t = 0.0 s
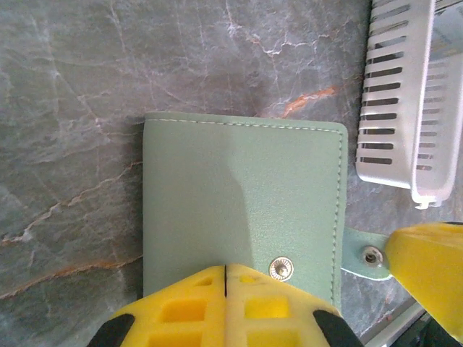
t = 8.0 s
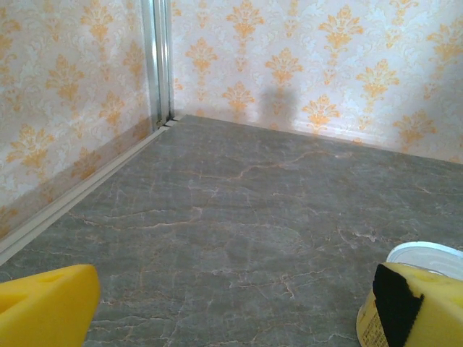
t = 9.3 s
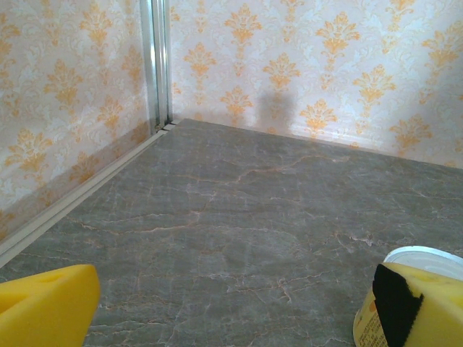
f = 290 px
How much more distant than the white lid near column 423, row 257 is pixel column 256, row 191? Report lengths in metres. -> 0.158m
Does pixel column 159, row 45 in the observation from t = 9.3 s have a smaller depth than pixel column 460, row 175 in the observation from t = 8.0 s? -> no
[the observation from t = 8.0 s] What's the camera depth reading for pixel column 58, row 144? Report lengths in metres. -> 0.357m
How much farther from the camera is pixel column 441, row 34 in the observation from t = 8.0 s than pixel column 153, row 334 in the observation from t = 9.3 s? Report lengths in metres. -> 0.179m
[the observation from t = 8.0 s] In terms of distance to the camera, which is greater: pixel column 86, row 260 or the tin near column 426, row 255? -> pixel column 86, row 260
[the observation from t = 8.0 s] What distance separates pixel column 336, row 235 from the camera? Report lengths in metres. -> 0.277m
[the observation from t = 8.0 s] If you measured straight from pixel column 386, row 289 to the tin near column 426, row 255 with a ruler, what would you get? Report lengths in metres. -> 0.124m
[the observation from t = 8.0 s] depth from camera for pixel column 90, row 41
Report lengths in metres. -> 0.367m
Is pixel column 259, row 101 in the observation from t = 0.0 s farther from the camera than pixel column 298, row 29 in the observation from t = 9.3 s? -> no
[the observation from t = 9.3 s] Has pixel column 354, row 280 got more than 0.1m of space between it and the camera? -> yes
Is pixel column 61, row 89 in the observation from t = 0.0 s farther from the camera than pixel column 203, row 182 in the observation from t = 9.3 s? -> no
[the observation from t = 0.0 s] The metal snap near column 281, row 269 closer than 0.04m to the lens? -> no
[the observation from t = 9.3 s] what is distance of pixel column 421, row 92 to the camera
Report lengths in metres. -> 0.408m
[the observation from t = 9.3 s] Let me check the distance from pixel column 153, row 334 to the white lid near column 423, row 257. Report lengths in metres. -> 0.186m
